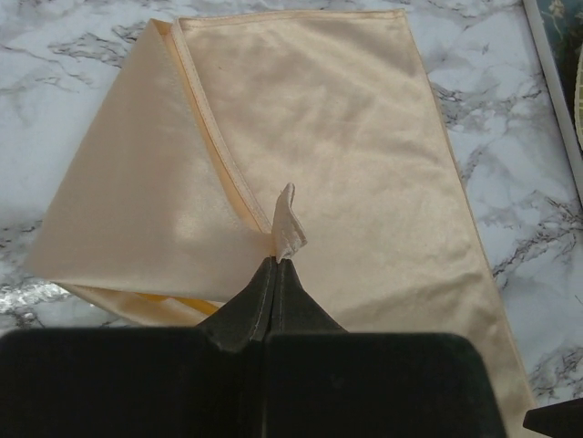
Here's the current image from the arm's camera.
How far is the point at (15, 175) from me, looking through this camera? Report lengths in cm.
21.5 cm
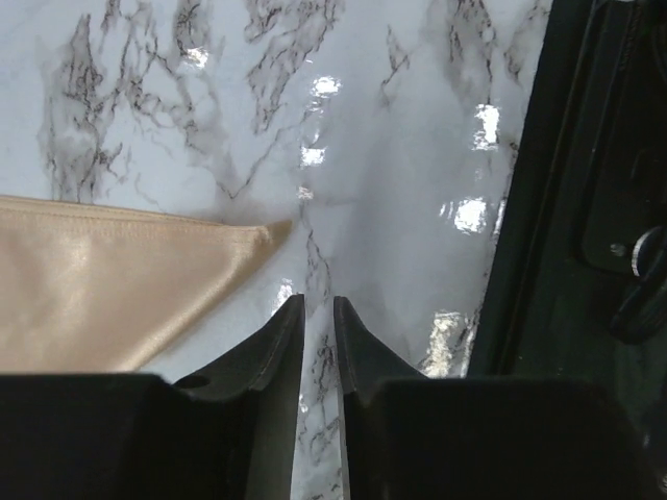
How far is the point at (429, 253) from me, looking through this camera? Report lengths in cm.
18.2 cm
